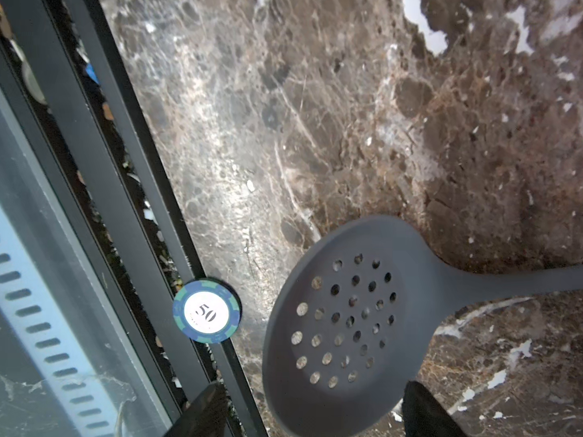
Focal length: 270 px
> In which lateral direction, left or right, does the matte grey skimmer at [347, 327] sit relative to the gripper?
right
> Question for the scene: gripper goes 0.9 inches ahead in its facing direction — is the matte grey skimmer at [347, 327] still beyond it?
yes
